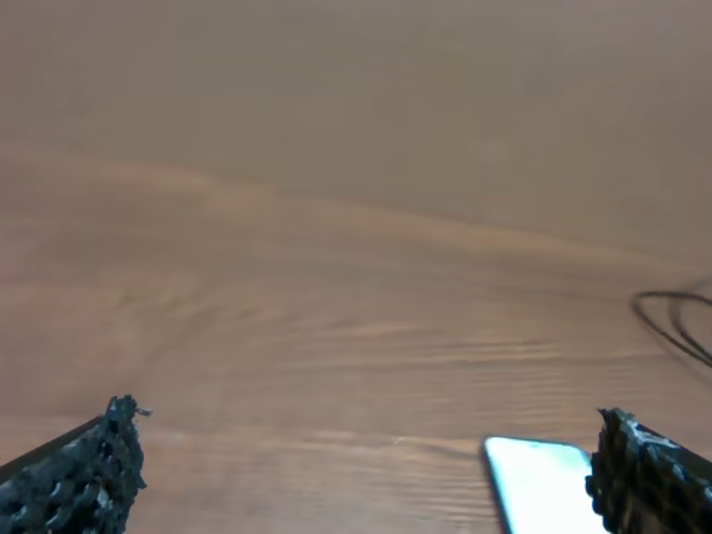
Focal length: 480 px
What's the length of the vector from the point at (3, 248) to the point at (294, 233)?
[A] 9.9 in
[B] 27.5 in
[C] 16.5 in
A

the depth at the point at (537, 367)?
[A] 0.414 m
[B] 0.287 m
A

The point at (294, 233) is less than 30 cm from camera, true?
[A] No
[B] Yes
A

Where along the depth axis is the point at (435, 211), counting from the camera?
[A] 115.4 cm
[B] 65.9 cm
B

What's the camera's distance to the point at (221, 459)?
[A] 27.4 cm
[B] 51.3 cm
A

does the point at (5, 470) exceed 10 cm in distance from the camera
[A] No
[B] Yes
A

